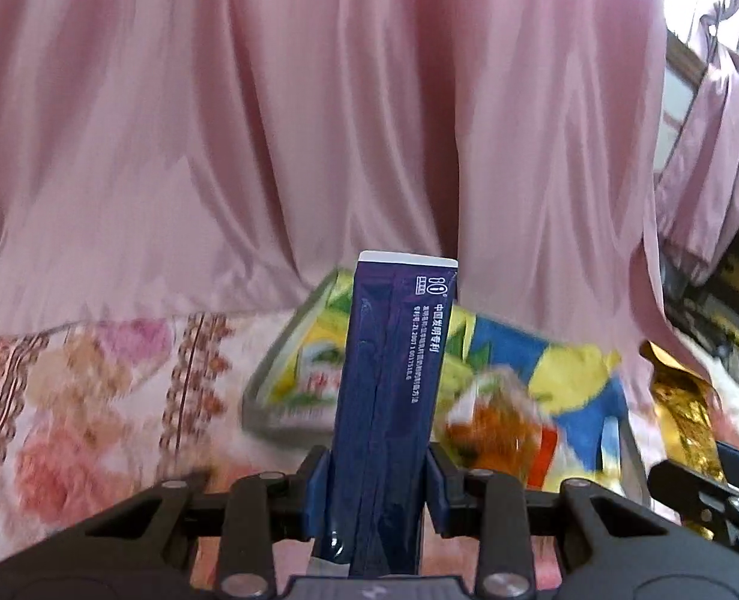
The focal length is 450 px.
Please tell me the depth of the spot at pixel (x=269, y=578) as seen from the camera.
58 mm

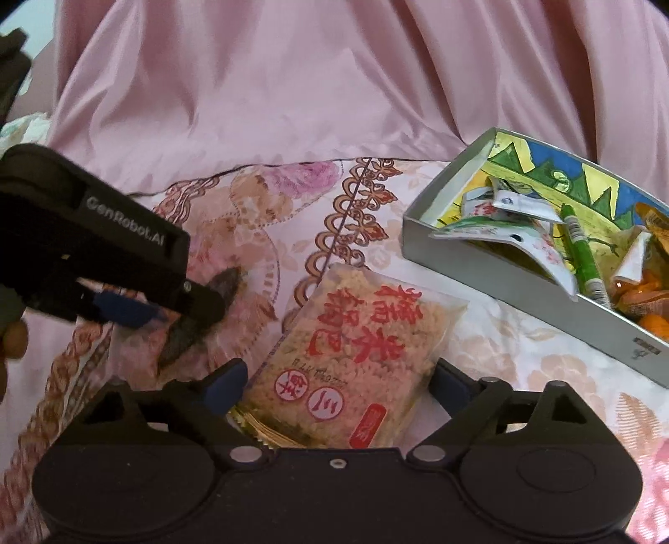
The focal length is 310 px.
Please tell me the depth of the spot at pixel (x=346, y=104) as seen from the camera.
370 mm

